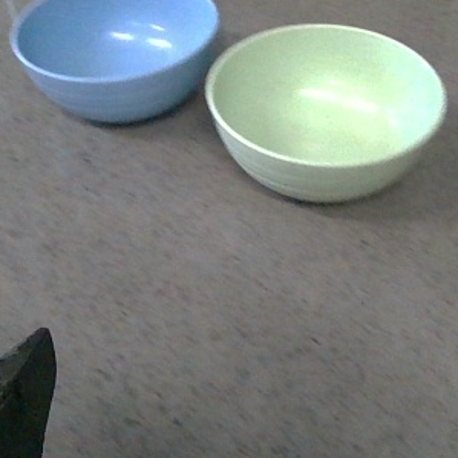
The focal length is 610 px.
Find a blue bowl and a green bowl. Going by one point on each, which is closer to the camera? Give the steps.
Blue bowl: pixel (117, 48), depth ≈ 45.1 cm
Green bowl: pixel (325, 111), depth ≈ 40.0 cm
Depths: 40.0 < 45.1
Closer to the camera: green bowl
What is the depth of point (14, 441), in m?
0.085
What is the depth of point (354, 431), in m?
0.263
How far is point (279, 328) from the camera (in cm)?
29.9
